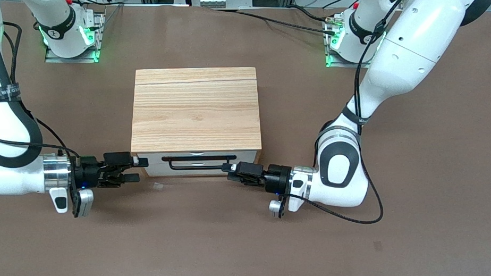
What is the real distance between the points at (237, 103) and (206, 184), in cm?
28.6
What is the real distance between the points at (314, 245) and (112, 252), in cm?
61.0
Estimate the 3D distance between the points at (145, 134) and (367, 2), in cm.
78.2
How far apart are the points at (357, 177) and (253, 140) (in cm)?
27.5
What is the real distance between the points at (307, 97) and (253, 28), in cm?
34.0
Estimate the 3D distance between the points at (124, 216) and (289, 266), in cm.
52.5
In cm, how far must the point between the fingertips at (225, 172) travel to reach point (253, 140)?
11.4
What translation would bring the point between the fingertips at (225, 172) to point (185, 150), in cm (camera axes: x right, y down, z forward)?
-10.5, -5.8, 0.2
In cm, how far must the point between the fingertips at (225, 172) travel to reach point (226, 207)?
19.7
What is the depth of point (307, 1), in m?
2.23
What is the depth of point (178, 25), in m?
1.30
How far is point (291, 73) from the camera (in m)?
1.25
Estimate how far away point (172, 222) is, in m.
1.08
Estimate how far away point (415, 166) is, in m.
1.13
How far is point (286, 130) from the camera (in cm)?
118.0
